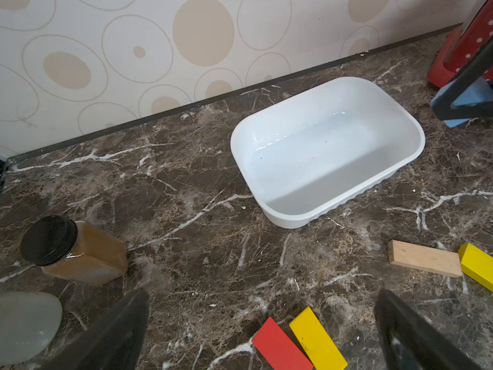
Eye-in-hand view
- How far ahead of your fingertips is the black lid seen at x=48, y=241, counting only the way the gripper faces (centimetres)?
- The axial distance from the jaws to the black lid seen at x=48, y=241 is 9.8 cm.
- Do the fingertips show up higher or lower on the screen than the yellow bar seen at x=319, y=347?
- The fingertips are higher in the picture.
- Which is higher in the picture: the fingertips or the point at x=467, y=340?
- In the picture, the fingertips appear higher than the point at x=467, y=340.
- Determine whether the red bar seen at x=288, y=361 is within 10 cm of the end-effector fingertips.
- no
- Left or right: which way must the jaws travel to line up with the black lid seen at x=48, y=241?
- To center on the black lid seen at x=48, y=241, the arm must translate left.
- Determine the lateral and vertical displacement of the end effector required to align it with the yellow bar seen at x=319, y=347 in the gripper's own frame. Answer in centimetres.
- The in-plane displacement from the gripper axis to the yellow bar seen at x=319, y=347 amounts to 5.9 cm right and 16.8 cm down.
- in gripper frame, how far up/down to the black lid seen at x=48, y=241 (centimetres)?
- The up/down offset of the black lid seen at x=48, y=241 from the tool axis, in gripper coordinates, is 6.0 cm down.
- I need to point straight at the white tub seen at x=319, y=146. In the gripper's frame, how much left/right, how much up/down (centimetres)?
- In gripper coordinates, pointing the fingers straight at the white tub seen at x=319, y=146 calls for a shift of 9.4 cm right and 4.5 cm down.
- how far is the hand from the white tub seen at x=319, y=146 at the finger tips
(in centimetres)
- The white tub seen at x=319, y=146 sits 30.6 cm from the gripper's fingertips.
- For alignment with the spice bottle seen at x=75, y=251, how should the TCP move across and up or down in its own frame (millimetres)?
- The in-plane displacement from the gripper axis to the spice bottle seen at x=75, y=251 amounts to 182 mm left and 77 mm down.
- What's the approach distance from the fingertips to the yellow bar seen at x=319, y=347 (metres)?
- Along the gripper's pointing direction, the yellow bar seen at x=319, y=347 lies ahead of the fingertips by 0.070 m.
